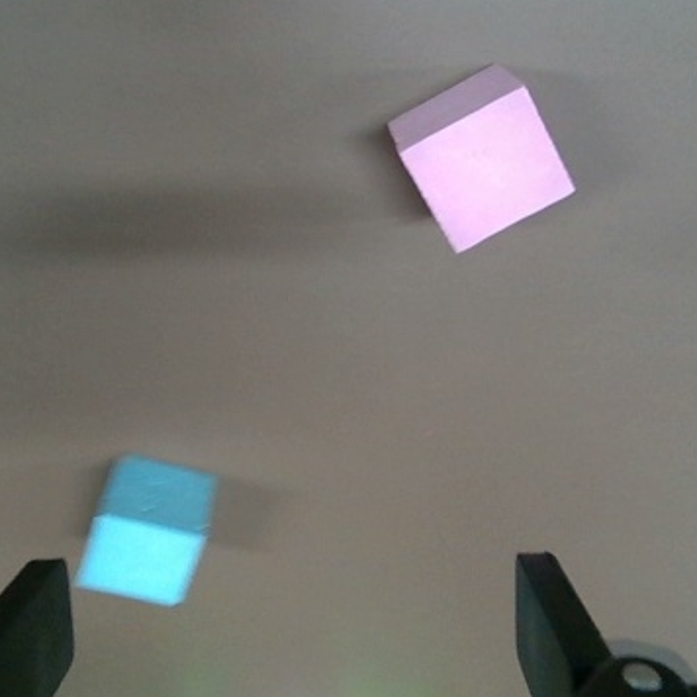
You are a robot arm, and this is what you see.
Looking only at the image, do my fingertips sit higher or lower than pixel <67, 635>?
higher
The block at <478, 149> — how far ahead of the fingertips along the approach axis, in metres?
~0.196 metres
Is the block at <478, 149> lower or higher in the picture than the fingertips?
higher
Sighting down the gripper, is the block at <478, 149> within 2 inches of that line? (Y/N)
N
